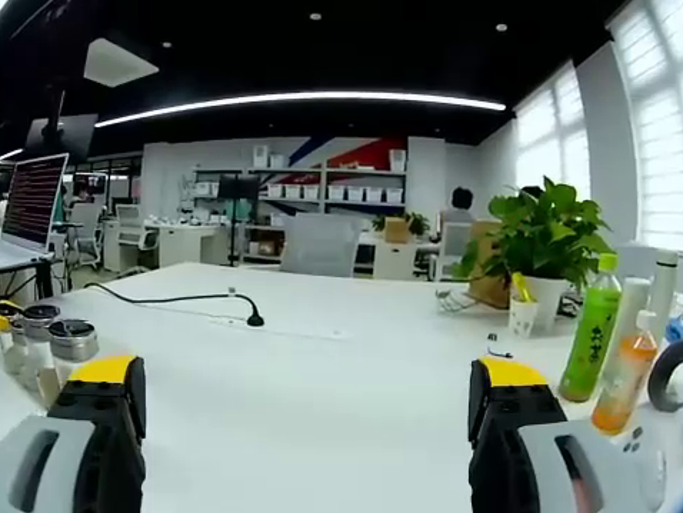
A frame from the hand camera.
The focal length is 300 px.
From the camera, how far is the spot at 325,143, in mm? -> 5109
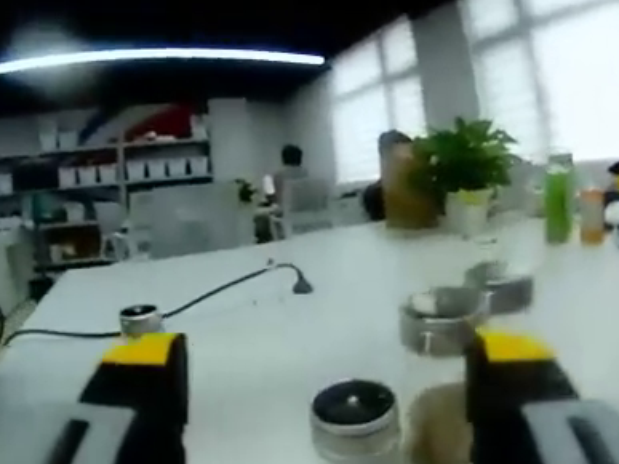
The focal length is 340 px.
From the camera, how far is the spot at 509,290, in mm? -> 185
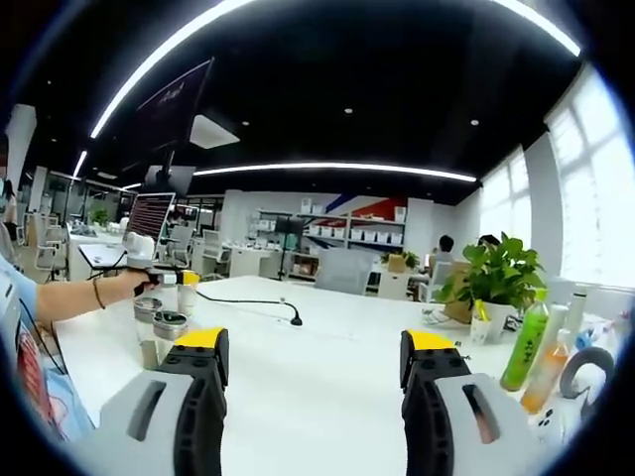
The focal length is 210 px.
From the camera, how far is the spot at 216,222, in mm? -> 5239
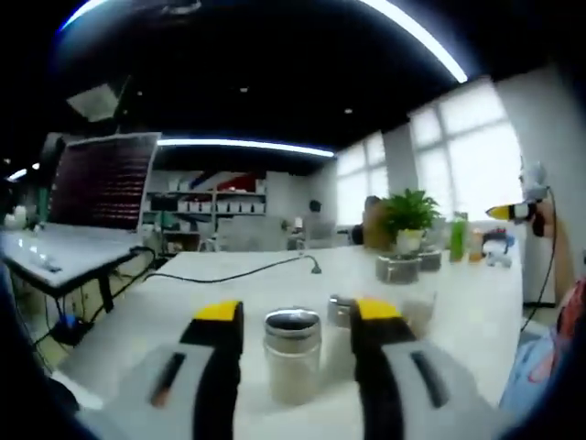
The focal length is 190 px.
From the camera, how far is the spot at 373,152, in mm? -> 3363
